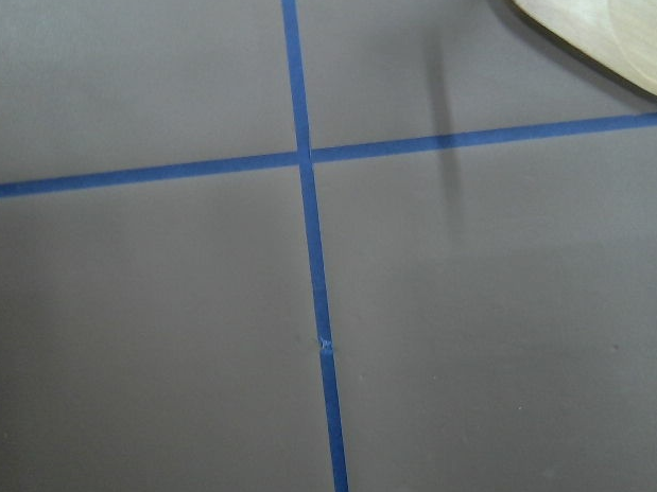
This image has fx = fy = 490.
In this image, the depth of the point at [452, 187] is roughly 347 millimetres.
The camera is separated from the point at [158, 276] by 346 millimetres.
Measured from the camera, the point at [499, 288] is 349 millimetres away.
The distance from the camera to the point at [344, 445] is 350 millimetres.
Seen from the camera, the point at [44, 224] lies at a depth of 344 millimetres.
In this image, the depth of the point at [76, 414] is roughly 347 millimetres.
